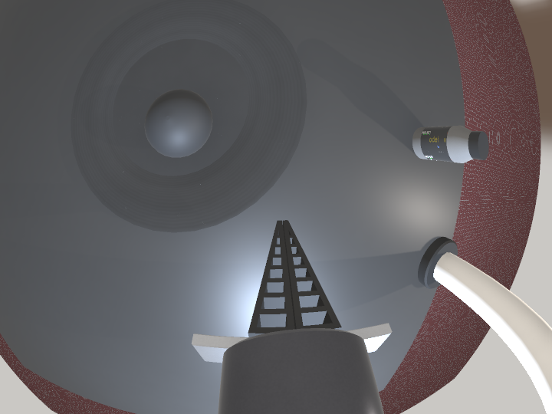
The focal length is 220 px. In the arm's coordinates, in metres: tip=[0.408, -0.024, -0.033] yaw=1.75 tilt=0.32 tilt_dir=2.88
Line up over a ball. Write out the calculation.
Ball: pixel (178, 123)
Spot straight below the gripper: (272, 211)
Gap right in the image ≈ -0.073 m
Gap up in the image ≈ 0.082 m
Image right, in the arm's axes = (cos(yaw), sin(yaw)) = (cos(1.75), sin(1.75)) = (-0.178, 0.984)
Image up, in the arm's axes = (-sin(yaw), cos(yaw)) = (-0.984, -0.178)
Move = gap right × image right + gap up × image up = -0.073 × (-0.178, 0.984) + 0.082 × (-0.984, -0.178) = (-0.068, -0.086) m
New position = tip + move = (0.408, -0.024) + (-0.068, -0.086) = (0.340, -0.110) m
Distance to move = √((-0.068)² + (-0.086)²) = 0.110 m
Already lined up (within 0.02 m)? 0.110 ≥ 0.02, so no
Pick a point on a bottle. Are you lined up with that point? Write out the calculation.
Bottle: pixel (450, 143)
Spot straight below the gripper: (272, 211)
Gap right in the image ≈ 0.182 m
Gap up in the image ≈ 0.080 m
Image right, in the arm's axes = (cos(yaw), sin(yaw)) = (cos(1.75), sin(1.75)) = (-0.178, 0.984)
Image up, in the arm's axes = (-sin(yaw), cos(yaw)) = (-0.984, -0.178)
Move = gap right × image right + gap up × image up = 0.182 × (-0.178, 0.984) + 0.080 × (-0.984, -0.178) = (-0.111, 0.165) m
New position = tip + move = (0.408, -0.024) + (-0.111, 0.165) = (0.297, 0.141) m
Distance to move = √((-0.111)² + 0.165²) = 0.199 m
Lined up (within 0.02 m)? 0.199 ≥ 0.02, so no
